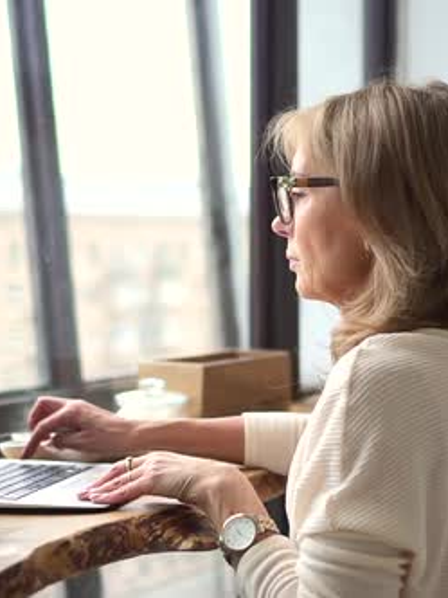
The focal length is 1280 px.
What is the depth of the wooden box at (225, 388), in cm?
238.1
